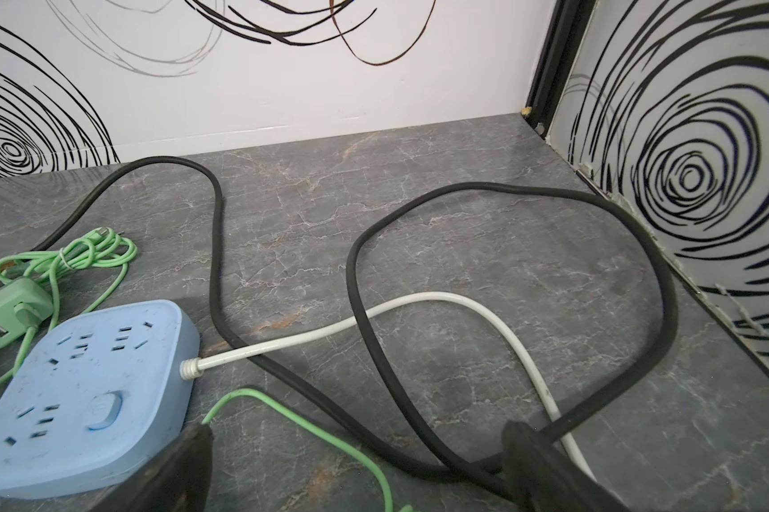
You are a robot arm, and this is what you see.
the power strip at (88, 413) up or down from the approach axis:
Down
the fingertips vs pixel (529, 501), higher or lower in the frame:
Higher
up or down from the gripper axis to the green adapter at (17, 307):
Down
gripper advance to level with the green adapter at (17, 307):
11.2 centimeters
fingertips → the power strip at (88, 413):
15.5 centimeters
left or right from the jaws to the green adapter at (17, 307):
Left
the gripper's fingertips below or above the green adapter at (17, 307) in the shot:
Below
